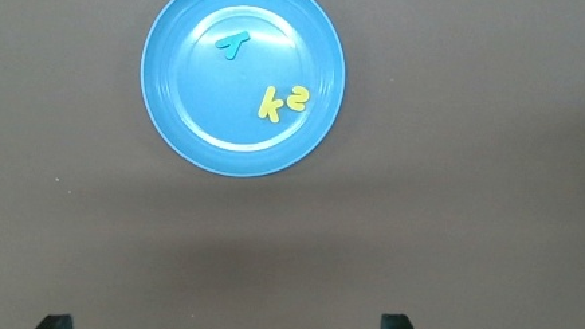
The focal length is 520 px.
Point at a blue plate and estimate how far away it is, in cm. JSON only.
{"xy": [244, 57], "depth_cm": 52.0}
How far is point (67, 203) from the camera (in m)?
0.542
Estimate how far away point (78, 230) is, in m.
0.545
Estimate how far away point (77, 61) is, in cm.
52.6
